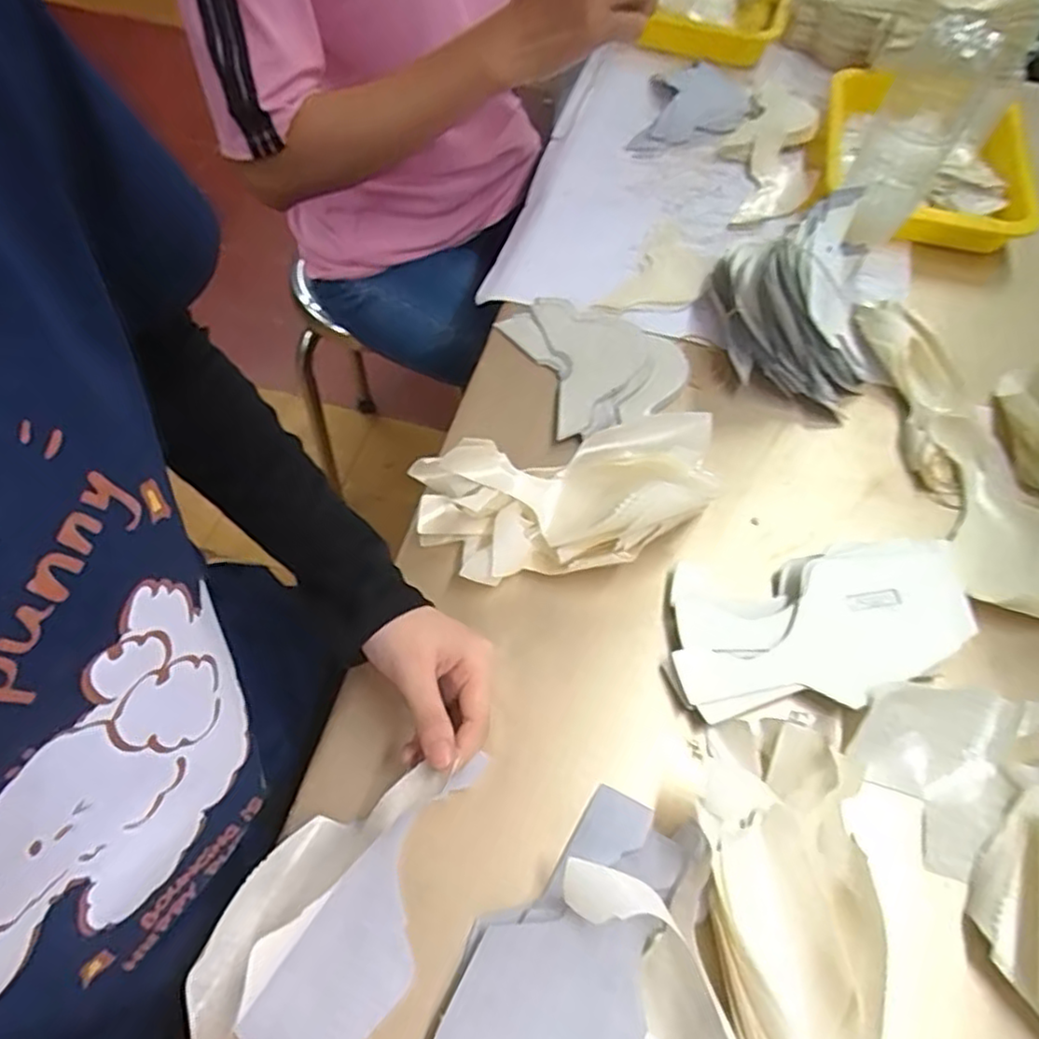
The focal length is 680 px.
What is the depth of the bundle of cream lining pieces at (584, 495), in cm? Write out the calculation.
Edge pixels: (415, 519), (714, 479)
Real size ≈ 21.0 cm
Apparent size = √((714 - 415)² + (519 - 479)²) = 302 px
Depth = focal length · real size / apparent size = 680 · 21.0 / 302 = 47.3 cm
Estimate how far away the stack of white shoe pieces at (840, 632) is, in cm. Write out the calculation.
Edge pixels: (668, 659), (976, 622)
Real size ≈ 20.2 cm
Apparent size = √((976 - 668)² + (659 - 622)²) = 310 px
Depth = focal length · real size / apparent size = 680 · 20.2 / 310 = 44.3 cm
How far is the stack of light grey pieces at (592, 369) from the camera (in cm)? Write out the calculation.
Edge pixels: (547, 298), (615, 426)
Real size ≈ 12.2 cm
Apparent size = √((615 - 547)² + (426 - 298)²) = 145 px
Depth = focal length · real size / apparent size = 680 · 12.2 / 145 = 57.2 cm
